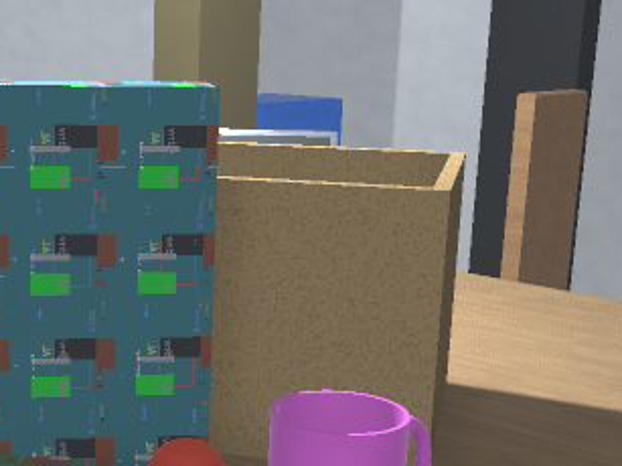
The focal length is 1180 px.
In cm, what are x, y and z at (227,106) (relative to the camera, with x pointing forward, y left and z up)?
(223.2, 15.5, 23.6)

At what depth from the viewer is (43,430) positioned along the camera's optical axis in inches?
33.03

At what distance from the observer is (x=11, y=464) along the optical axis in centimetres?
72.5

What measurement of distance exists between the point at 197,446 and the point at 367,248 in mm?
201

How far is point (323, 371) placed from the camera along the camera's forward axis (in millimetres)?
910

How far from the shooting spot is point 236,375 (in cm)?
92.2

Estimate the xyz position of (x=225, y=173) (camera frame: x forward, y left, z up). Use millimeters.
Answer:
(1151, 82, 58)

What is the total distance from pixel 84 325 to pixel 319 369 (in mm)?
189

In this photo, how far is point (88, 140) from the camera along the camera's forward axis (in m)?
0.810

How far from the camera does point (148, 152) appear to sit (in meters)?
0.823

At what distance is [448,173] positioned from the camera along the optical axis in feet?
3.189

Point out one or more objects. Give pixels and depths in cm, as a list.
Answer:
- box [73, 268]: 82.3 cm

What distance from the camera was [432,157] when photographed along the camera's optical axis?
1.118 meters
